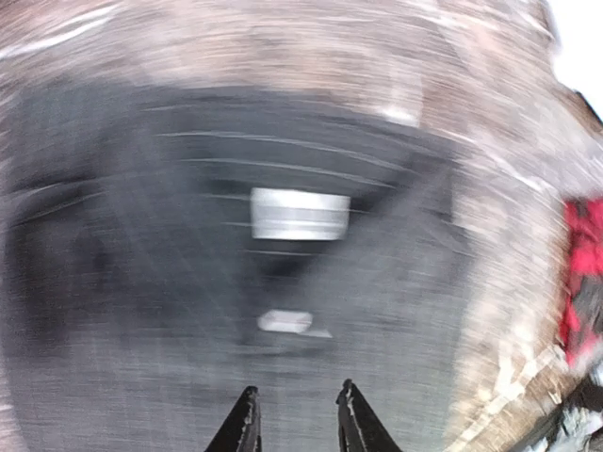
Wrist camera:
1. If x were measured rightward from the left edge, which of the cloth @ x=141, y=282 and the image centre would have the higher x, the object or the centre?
The centre.
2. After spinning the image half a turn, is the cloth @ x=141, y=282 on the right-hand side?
Yes.
